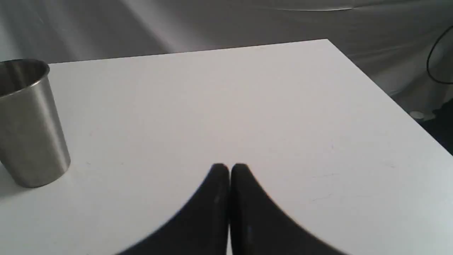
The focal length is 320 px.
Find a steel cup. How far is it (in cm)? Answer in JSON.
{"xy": [29, 124], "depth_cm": 32.5}
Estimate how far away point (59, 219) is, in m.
0.315
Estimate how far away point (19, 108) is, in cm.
31.1
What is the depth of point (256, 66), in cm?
62.3
